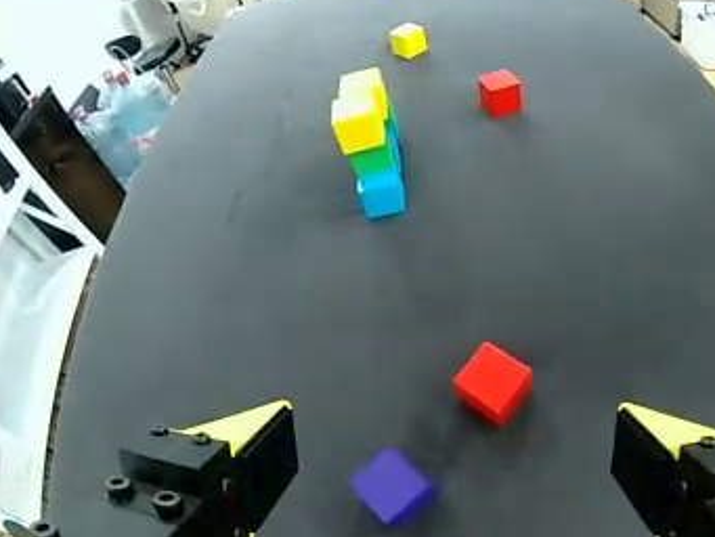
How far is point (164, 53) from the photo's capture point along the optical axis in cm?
202.5

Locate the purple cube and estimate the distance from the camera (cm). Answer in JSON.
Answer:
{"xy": [393, 487], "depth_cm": 20.1}

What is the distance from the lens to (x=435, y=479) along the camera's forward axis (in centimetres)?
22.4

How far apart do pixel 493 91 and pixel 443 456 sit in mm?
297

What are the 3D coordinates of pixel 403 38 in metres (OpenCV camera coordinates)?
(0.043, -0.261, 0.455)

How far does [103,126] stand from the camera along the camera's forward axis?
5.937 feet

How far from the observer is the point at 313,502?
0.783ft

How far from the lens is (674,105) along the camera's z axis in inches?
12.42

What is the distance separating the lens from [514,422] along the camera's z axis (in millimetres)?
227

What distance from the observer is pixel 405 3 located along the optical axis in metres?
0.584

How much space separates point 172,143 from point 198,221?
0.186 meters

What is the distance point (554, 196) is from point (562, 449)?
186 mm

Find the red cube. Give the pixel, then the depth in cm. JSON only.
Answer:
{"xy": [491, 384], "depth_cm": 21.6}

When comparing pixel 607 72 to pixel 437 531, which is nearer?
pixel 437 531

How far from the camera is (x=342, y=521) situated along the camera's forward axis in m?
0.227

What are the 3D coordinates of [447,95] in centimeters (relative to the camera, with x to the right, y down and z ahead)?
(8.6, -17.4, 41.3)

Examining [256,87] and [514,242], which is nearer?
[514,242]

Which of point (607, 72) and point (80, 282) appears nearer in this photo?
point (607, 72)

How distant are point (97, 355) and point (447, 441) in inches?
12.87
